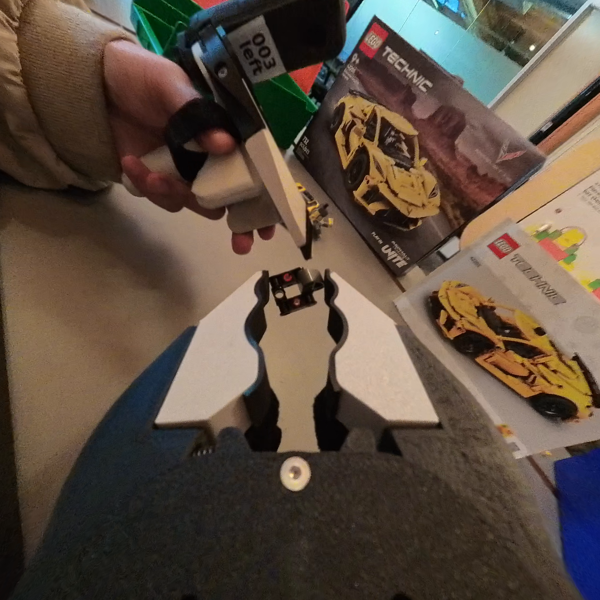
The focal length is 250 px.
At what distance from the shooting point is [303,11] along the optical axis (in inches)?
6.48

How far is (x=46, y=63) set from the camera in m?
0.157

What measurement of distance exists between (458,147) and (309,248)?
400 millimetres

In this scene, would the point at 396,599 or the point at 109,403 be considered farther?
the point at 109,403

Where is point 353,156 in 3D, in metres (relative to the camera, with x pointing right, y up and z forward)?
(0.108, 0.289, 0.508)

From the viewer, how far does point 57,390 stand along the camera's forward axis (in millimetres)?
141

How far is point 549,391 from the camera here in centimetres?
31.9

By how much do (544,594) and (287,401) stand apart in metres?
0.189

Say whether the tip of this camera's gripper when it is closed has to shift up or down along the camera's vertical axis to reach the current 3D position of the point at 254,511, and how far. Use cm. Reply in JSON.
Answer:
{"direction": "down", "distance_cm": 5.3}

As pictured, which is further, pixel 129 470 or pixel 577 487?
pixel 577 487

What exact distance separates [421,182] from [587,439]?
0.421 m

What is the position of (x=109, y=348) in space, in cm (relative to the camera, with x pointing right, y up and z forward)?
(-12.6, -3.2, 16.7)

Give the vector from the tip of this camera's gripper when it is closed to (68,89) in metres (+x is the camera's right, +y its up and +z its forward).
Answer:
(-0.150, 0.122, 0.012)

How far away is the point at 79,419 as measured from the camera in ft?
0.458

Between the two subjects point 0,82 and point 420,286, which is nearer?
point 0,82

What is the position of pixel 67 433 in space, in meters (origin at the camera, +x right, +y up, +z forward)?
(-0.124, -0.071, 0.134)

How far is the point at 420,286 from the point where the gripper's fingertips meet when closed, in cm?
31.7

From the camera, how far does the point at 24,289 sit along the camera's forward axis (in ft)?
0.527

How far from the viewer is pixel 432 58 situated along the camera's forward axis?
344.8 centimetres

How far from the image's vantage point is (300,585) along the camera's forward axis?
0.122 ft

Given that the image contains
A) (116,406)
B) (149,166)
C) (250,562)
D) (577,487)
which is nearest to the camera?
(250,562)

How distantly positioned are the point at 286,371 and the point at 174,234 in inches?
6.96

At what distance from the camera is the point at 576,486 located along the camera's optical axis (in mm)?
357

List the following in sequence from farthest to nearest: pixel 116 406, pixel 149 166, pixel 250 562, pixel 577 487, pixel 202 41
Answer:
pixel 577 487 → pixel 149 166 → pixel 202 41 → pixel 116 406 → pixel 250 562

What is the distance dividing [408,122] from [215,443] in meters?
0.550

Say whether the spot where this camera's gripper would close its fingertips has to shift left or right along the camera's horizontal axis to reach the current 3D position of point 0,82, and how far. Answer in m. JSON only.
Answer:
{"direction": "left", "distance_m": 0.183}

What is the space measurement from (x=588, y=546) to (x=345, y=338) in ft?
1.499
